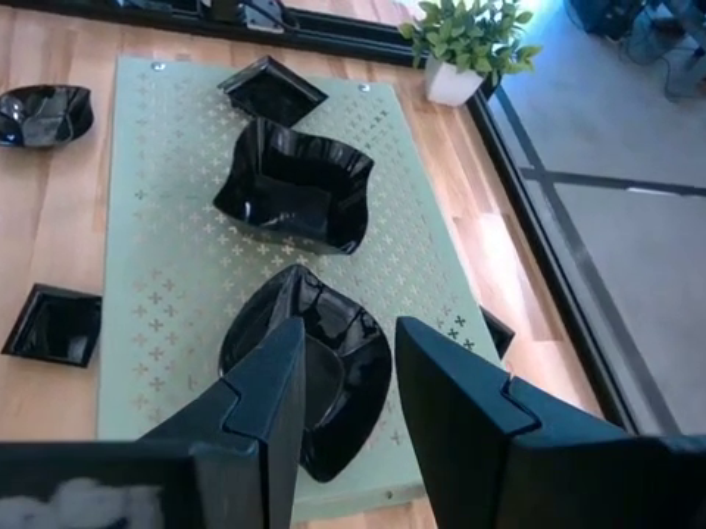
The depth of the rounded plate at [318, 300] is 257mm.
The distance from the camera to the spot at [205, 153] comes out to 319mm.
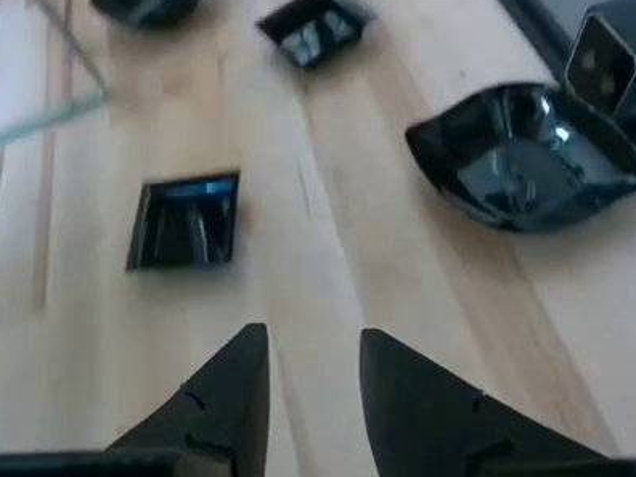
The depth of the large dish at [524, 158] is 264mm.
The distance from the camera to the spot at [42, 431] comes out to 252mm.
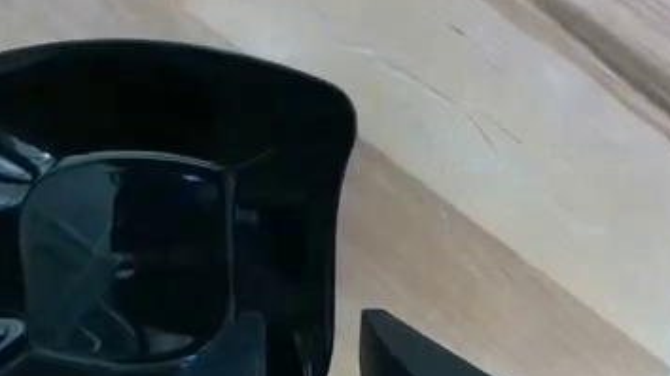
The depth of the spot at [464, 70] is 118mm.
The distance from the camera to the black dish at [84, 242] comes out to 111mm.
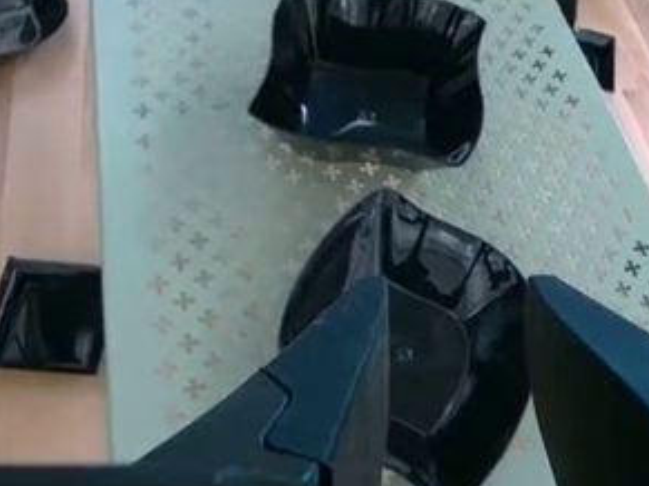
The depth of the wavy-edged plate at [413, 342] is 245mm.
The distance from the camera to the bigger scalloped plate at [369, 67] comes out to 322mm.
